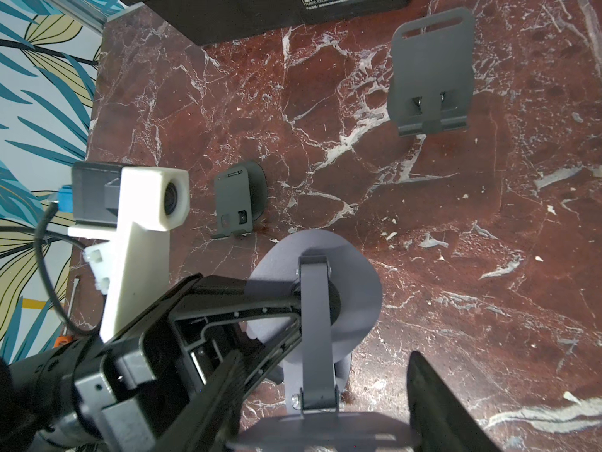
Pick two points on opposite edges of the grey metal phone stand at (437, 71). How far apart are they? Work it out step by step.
Physical size ~ 6.2 cm
Edge pixels: (393, 71), (473, 72)
Apparent size = sqrt((473 - 393)**2 + (72 - 71)**2) = 80 px
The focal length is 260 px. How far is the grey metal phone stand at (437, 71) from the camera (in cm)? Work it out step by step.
Depth = focal length * physical size / apparent size = 260 * 6.2 / 80 = 20.1 cm
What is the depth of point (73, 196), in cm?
13.2
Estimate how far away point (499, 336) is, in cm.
22.8
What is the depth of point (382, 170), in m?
0.285
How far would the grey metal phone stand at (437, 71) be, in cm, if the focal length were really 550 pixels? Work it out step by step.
Depth = focal length * physical size / apparent size = 550 * 6.2 / 80 = 42.6 cm
